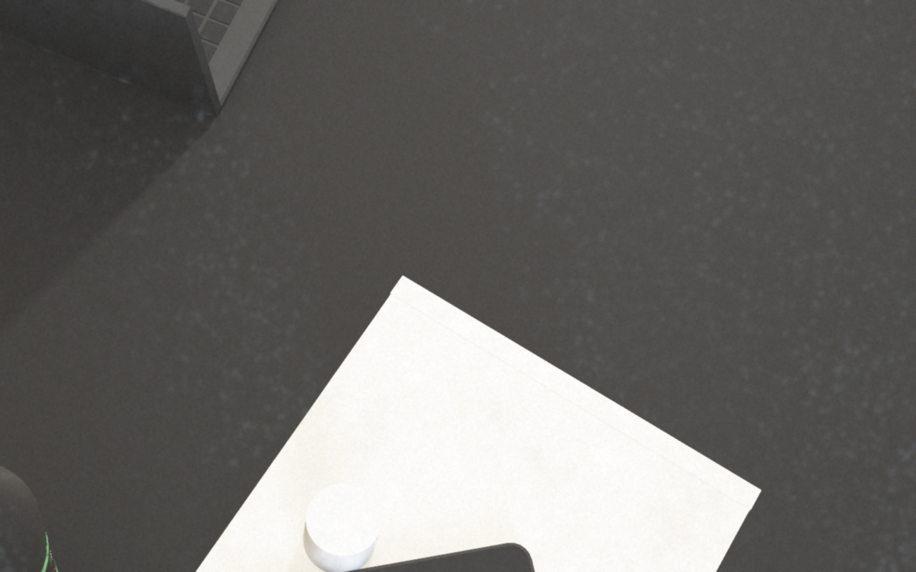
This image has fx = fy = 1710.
Question: what is distance of the point at <161, 6> to the camera
I need it in millimeters. Leave out the unit.
Answer: 1032

Question: Which has the larger distance to the camera, the point at <279, 447> or the point at <874, 84>?
Answer: point at <874, 84>

Question: Say the depth of the point at <425, 87>. I need it in millimeters. Leave out the unit.
Answer: 1258

Question: Is the camera more than 570 mm away from the point at <804, 487>? Yes or no?
Answer: Yes

Question: how far the point at <559, 326> from the point at <874, 84>
I need it in millimeters. Leave out the unit.
Answer: 333

